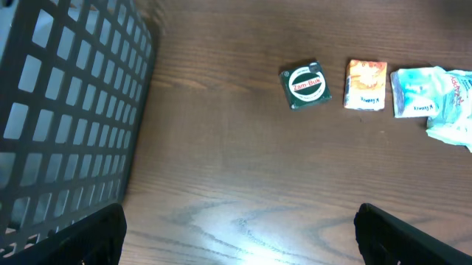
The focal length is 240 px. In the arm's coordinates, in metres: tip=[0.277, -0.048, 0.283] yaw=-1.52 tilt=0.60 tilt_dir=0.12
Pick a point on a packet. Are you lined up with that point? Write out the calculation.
Packet: at (364, 96)
Going straight down, the gripper lands at: (245, 181)
Error right in the image ≈ 0.181 m
Error up in the image ≈ 0.130 m
Image right, in the arm's axes = (cos(yaw), sin(yaw)) = (cos(-1.52), sin(-1.52)) = (0.051, -0.999)
Image up, in the arm's axes = (-sin(yaw), cos(yaw)) = (0.999, 0.051)
Move = error right × image right + error up × image up = 0.181 × (0.051, -0.999) + 0.130 × (0.999, 0.051) = (0.139, -0.174) m
Goal = tip + move = (0.277, -0.048) + (0.139, -0.174) = (0.416, -0.222) m
Length of the move = √(0.139² + (-0.174)²) = 0.223 m
Lined up (within 0.02 m)? 0.223 ≥ 0.02, so no
